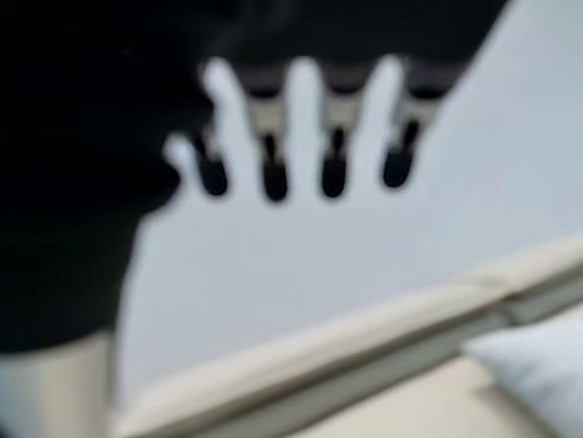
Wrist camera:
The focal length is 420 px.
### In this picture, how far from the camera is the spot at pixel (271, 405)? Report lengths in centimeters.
I'd say 47.3 centimeters.

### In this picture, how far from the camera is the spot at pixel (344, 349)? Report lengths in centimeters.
I'd say 50.2 centimeters.

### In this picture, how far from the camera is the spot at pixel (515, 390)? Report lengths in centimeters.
I'd say 41.1 centimeters.

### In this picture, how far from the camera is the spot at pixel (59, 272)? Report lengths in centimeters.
I'd say 8.1 centimeters.

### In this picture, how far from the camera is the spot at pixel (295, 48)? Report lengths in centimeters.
I'd say 8.2 centimeters.

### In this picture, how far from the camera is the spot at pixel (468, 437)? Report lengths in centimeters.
I'd say 41.4 centimeters.

